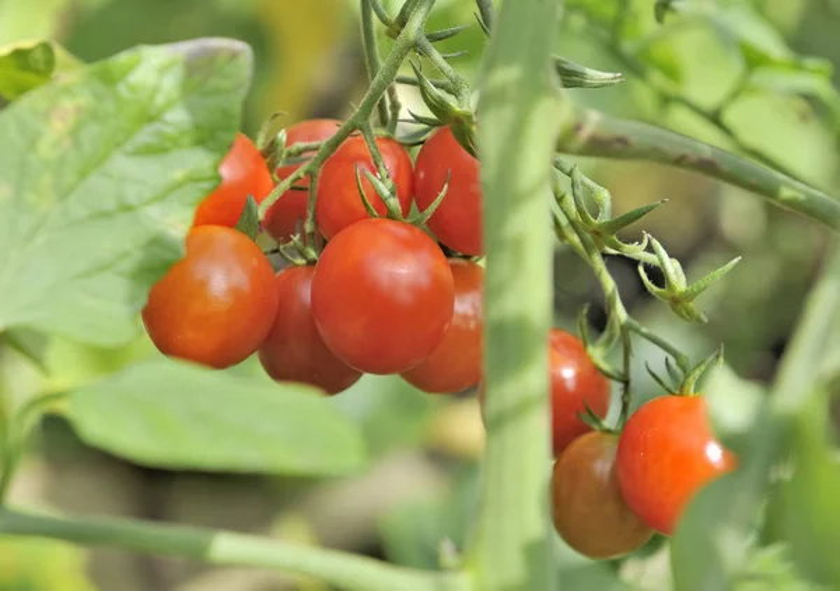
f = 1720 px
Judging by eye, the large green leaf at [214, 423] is 0.319 meters from the camera.
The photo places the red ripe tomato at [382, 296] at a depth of 0.340 meters.
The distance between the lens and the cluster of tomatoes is 0.339 meters.
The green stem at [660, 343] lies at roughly 0.362 meters from the camera.
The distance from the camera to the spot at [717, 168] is 0.315 meters.
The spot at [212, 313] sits 0.338 meters from the camera.
